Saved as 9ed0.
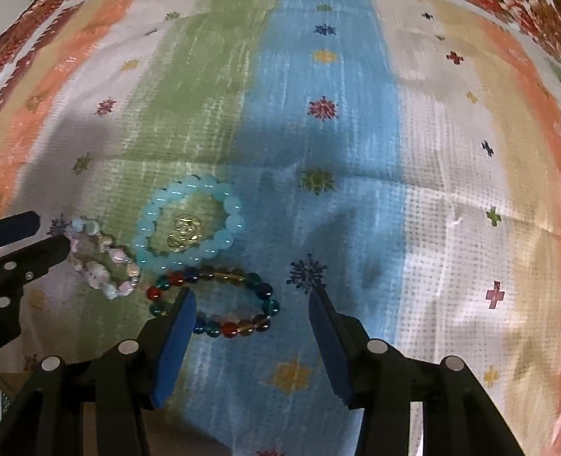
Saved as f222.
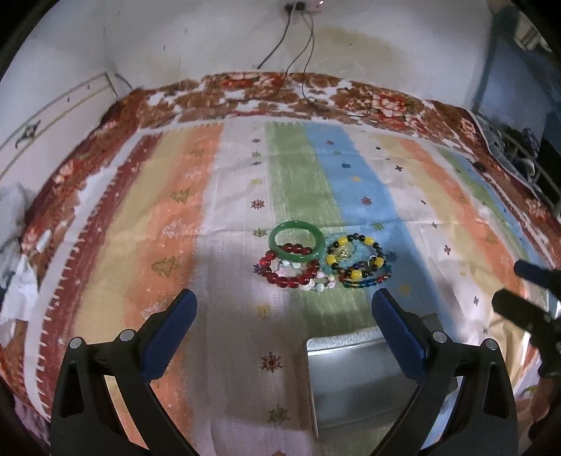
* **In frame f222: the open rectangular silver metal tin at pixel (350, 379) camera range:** 0.182 m
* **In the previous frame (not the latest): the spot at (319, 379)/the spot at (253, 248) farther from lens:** the spot at (253, 248)
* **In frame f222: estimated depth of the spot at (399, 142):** 0.580 m
